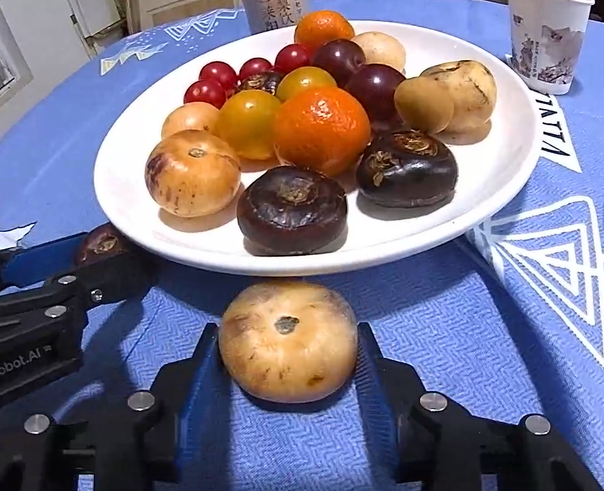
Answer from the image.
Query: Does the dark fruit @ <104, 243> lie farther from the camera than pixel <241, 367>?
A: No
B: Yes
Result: B: Yes
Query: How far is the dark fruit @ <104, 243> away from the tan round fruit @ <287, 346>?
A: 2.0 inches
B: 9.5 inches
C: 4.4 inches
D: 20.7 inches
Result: C: 4.4 inches
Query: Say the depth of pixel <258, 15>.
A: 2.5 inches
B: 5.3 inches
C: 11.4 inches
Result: C: 11.4 inches
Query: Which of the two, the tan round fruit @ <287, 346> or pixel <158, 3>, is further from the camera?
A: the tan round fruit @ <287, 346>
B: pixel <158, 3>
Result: B: pixel <158, 3>
